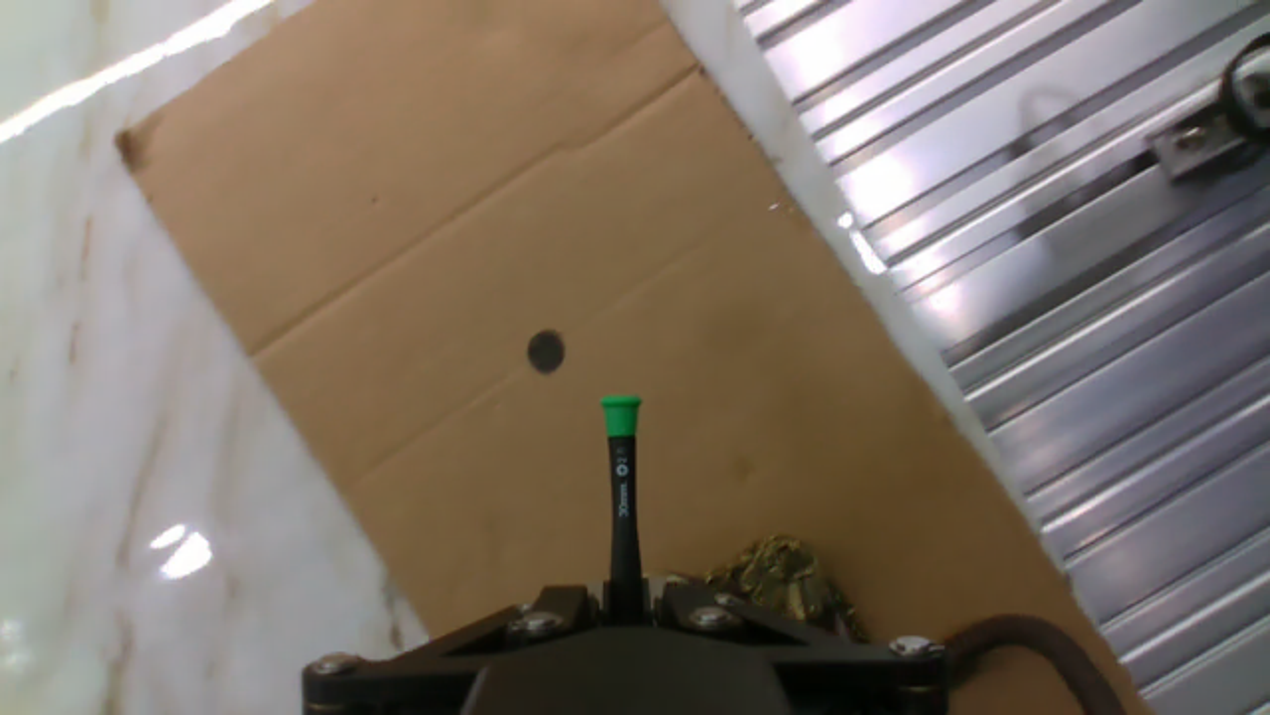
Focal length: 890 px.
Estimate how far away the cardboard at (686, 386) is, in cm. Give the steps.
Actual span ~ 29.0 cm
Endpoints: (402, 585), (846, 275)
Apparent span = sqrt((846 - 402)**2 + (585 - 275)**2) = 542 px
Depth = focal length * actual span / apparent span = 890 * 29.0 / 542 = 47.6 cm
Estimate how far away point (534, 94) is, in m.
0.489
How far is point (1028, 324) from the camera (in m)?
0.485
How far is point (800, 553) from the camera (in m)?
0.465
